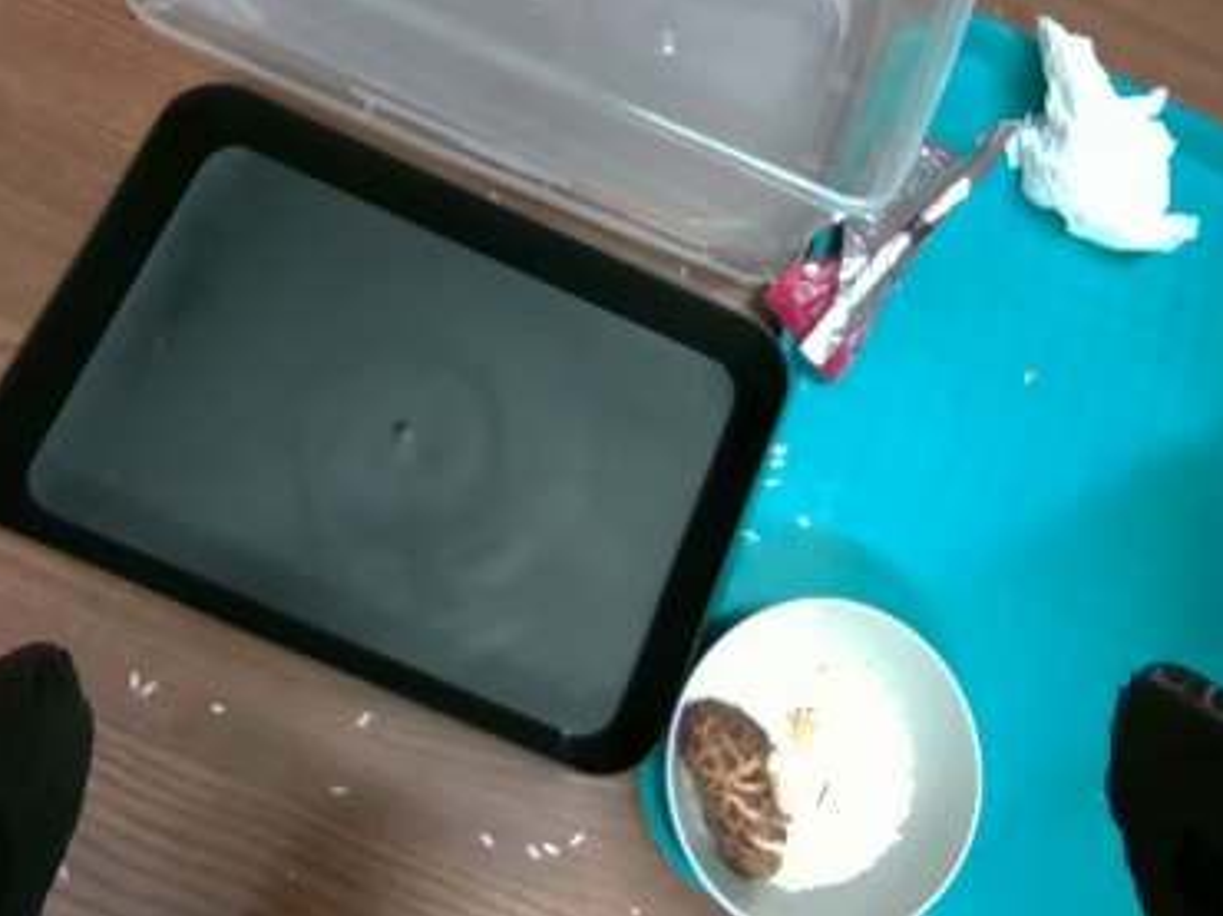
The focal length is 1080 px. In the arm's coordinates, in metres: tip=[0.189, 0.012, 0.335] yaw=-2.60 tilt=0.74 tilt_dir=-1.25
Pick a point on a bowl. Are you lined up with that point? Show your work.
Bowl: at (811, 636)
Spot straight below the gripper: (425, 634)
Error right in the picture ~ 0.155 m
Error up in the picture ~ 0.001 m
Picture right, in the arm's axes = (cos(yaw), sin(yaw)) = (cos(-2.60), sin(-2.60)) = (-0.857, -0.516)
Picture up, in the arm's axes = (-sin(yaw), cos(yaw)) = (0.516, -0.857)
Move = error right * picture right + error up * picture up = 0.155 * (-0.857, -0.516) + 0.001 * (0.516, -0.857) = (-0.132, -0.081) m
Target = tip + move = (0.189, 0.012) + (-0.132, -0.081) = (0.057, -0.069) m
Distance to move = sqrt((-0.132)**2 + (-0.081)**2) = 0.155 m
Lined up (within 0.02 m)? 0.155 >= 0.02, so no
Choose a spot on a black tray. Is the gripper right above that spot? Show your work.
Black tray: at (371, 418)
Spot straight below the gripper: (425, 634)
Error right in the picture ~ -0.026 m
Error up in the picture ~ 0.083 m
Picture right, in the arm's axes = (cos(yaw), sin(yaw)) = (cos(-2.60), sin(-2.60)) = (-0.857, -0.516)
Picture up, in the arm's axes = (-sin(yaw), cos(yaw)) = (0.516, -0.857)
Move = error right * picture right + error up * picture up = -0.026 * (-0.857, -0.516) + 0.083 * (0.516, -0.857) = (0.065, -0.058) m
Target = tip + move = (0.189, 0.012) + (0.065, -0.058) = (0.254, -0.046) m
Distance to move = sqrt(0.065**2 + (-0.058)**2) = 0.087 m
Lined up (within 0.02 m)? 0.087 >= 0.02, so no
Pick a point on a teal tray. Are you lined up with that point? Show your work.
Teal tray: at (1069, 510)
Spot straight below the gripper: (425, 634)
Error right in the picture ~ 0.282 m
Error up in the picture ~ 0.056 m
Picture right, in the arm's axes = (cos(yaw), sin(yaw)) = (cos(-2.60), sin(-2.60)) = (-0.857, -0.516)
Picture up, in the arm's axes = (-sin(yaw), cos(yaw)) = (0.516, -0.857)
Move = error right * picture right + error up * picture up = 0.282 * (-0.857, -0.516) + 0.056 * (0.516, -0.857) = (-0.213, -0.194) m
Target = tip + move = (0.189, 0.012) + (-0.213, -0.194) = (-0.024, -0.182) m
Distance to move = sqrt((-0.213)**2 + (-0.194)**2) = 0.288 m
Lined up (within 0.02 m)? 0.288 >= 0.02, so no
